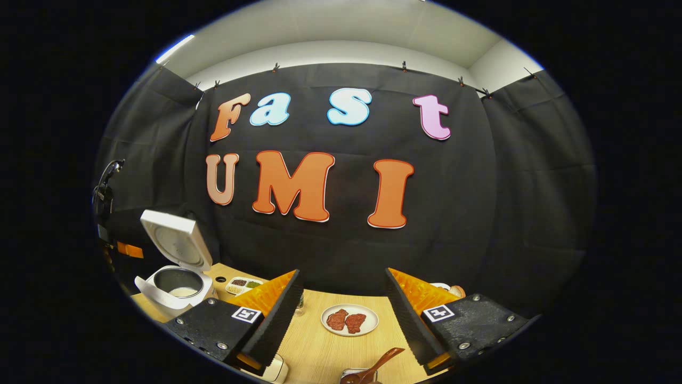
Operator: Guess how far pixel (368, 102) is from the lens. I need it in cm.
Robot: 65.3 cm
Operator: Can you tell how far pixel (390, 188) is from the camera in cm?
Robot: 64.9 cm
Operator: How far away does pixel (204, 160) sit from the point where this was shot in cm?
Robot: 72.4 cm
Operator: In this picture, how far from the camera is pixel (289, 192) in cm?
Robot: 68.4 cm
